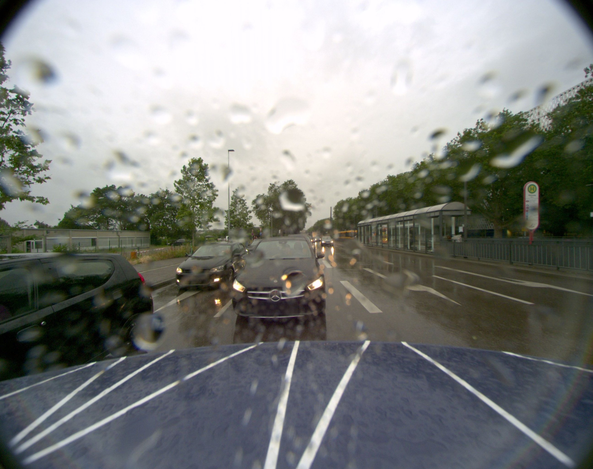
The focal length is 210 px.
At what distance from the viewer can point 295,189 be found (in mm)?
60848

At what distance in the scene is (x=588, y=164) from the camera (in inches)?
719

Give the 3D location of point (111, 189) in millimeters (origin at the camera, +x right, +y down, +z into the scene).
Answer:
(-50434, -12802, 56437)

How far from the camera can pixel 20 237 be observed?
16478 millimetres

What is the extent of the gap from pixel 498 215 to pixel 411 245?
2985 cm

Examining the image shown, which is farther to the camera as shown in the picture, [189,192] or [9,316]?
[189,192]

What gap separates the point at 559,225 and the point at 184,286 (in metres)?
60.7

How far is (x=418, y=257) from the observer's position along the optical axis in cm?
1318

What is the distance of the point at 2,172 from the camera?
7532 mm

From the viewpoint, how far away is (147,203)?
58046mm

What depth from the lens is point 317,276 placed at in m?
4.15

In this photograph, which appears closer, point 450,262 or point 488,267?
point 488,267

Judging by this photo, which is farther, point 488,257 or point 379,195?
point 379,195

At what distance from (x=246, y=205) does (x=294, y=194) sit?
105 ft

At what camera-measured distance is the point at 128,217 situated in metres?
60.3

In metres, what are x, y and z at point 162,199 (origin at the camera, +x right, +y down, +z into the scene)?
(-38.35, -10.67, 59.24)

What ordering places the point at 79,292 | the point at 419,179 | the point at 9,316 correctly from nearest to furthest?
1. the point at 9,316
2. the point at 79,292
3. the point at 419,179

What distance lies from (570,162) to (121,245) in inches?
2955

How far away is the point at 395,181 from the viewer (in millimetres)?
61076

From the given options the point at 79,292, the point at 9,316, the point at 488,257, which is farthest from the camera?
the point at 488,257

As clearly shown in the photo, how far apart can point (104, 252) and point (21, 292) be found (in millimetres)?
44639

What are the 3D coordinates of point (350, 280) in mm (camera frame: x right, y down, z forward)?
(1932, 1592, 7599)

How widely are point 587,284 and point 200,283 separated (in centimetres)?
1051
